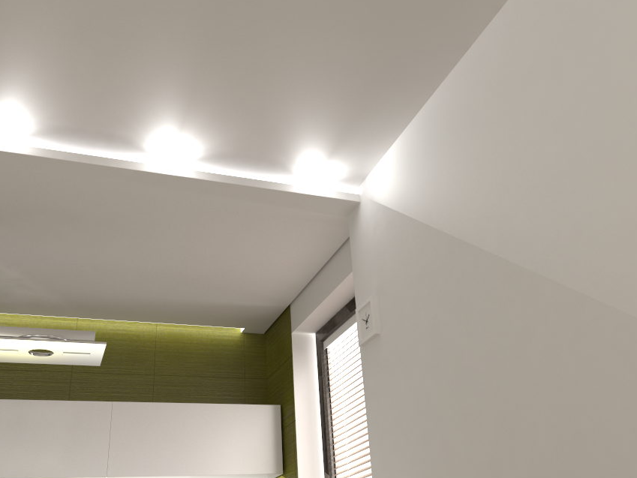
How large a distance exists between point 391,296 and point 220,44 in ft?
4.09

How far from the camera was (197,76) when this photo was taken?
8.28 feet

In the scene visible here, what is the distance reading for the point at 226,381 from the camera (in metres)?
4.67

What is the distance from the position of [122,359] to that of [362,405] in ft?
28.2

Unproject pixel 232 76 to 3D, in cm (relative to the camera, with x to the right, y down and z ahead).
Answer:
(-33, -62, 254)

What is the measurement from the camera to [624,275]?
5.45 ft

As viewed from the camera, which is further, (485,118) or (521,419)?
(485,118)

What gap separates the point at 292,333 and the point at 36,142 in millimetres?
2136

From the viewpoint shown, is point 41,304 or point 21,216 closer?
point 21,216

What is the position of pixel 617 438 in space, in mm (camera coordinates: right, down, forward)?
(735, 491, 1628)

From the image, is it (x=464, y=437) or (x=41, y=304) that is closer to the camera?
(x=464, y=437)

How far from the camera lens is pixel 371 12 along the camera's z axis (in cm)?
229

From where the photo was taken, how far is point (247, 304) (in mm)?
4388

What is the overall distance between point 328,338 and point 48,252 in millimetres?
1738

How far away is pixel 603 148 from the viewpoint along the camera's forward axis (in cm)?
178

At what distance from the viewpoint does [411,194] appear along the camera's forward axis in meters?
2.78

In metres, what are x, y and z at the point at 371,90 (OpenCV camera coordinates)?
(0.21, -0.59, 2.66)

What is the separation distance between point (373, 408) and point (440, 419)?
56cm

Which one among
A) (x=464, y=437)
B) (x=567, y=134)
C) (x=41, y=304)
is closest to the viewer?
(x=567, y=134)

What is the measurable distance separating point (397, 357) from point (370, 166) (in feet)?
3.06

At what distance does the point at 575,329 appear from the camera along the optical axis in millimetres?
1803

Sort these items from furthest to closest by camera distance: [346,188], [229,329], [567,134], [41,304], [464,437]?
[229,329], [41,304], [346,188], [464,437], [567,134]

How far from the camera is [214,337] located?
4.78 metres
